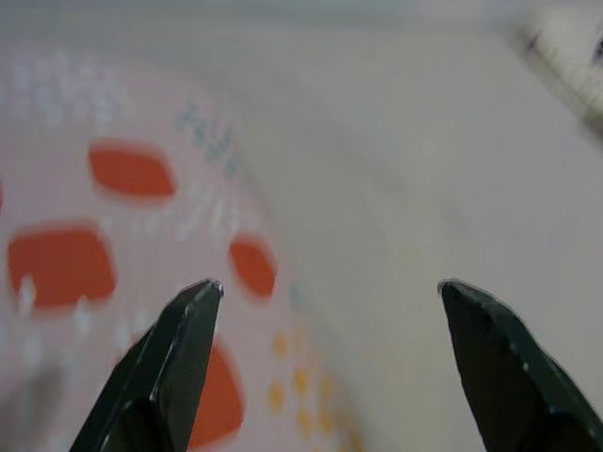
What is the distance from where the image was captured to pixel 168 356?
0.075 m

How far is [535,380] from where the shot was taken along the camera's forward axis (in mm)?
71

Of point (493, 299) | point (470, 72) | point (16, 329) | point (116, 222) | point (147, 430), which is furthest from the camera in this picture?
point (470, 72)

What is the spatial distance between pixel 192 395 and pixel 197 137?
27.7cm

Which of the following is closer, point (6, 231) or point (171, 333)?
point (171, 333)

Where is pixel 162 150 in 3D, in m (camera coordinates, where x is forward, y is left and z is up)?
(0.286, 0.106, 0.056)

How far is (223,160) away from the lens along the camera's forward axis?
1.101ft

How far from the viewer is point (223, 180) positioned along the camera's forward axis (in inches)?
12.36

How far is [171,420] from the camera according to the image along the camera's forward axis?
2.92 inches

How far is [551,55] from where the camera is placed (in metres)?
0.939

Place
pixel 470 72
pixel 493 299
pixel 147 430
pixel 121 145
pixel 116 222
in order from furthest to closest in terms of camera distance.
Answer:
1. pixel 470 72
2. pixel 121 145
3. pixel 116 222
4. pixel 493 299
5. pixel 147 430

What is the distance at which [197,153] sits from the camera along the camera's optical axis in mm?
314

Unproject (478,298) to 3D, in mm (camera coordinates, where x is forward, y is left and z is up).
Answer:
(93, -42, -18)

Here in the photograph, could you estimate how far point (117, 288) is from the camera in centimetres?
18.7

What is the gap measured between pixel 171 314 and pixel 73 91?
271 millimetres

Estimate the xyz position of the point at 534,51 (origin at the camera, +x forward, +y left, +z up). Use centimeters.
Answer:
(95.4, -57.3, 43.5)

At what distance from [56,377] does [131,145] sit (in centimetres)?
17.0

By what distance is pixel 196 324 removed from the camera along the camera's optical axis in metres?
0.090

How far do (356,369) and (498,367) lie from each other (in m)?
0.338

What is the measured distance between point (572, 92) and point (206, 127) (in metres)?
0.945

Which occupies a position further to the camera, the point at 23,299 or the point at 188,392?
the point at 23,299

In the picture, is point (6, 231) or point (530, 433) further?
point (6, 231)
